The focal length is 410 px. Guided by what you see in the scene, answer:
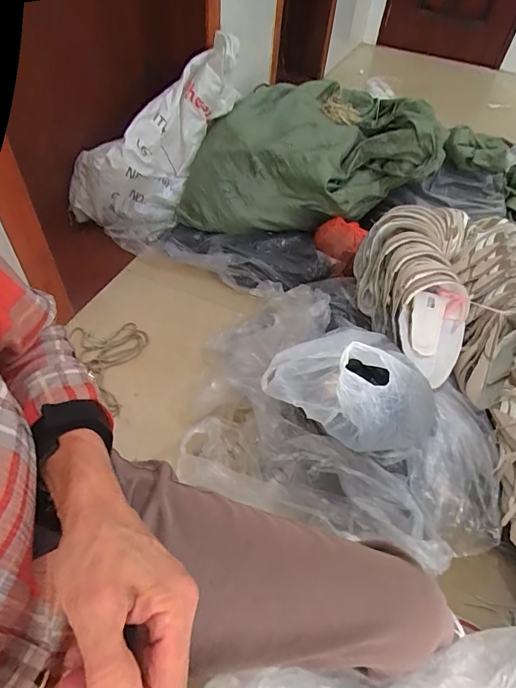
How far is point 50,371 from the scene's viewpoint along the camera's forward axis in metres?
0.311

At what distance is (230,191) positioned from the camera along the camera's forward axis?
1239 millimetres

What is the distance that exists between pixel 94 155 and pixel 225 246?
1.450ft

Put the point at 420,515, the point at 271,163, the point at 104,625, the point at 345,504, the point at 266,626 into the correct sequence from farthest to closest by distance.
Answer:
1. the point at 271,163
2. the point at 420,515
3. the point at 345,504
4. the point at 266,626
5. the point at 104,625

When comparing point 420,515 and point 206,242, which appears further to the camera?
point 206,242

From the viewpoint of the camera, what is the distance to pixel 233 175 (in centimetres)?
122.0

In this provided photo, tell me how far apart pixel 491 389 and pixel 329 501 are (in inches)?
19.58

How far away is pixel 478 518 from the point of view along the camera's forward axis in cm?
70.1

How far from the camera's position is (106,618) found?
19.1 cm

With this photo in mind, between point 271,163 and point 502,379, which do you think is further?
point 271,163

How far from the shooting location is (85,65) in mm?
1228

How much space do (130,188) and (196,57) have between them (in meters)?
0.418

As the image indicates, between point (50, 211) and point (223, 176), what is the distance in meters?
0.561

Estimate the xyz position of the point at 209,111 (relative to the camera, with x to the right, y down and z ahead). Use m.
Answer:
(-0.148, -0.705, 1.242)

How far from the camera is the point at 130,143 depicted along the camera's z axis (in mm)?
1128

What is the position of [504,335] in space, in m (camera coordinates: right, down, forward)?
(0.537, -0.018, 0.894)

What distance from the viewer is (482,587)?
0.748m

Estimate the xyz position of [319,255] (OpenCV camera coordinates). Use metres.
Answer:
(0.179, -0.255, 1.182)

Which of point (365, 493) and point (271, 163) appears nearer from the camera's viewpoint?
point (365, 493)

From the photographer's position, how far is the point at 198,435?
811 millimetres

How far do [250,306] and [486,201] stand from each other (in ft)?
2.741

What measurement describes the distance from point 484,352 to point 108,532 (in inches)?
31.80

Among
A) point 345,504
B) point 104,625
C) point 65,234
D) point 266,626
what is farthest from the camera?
point 65,234
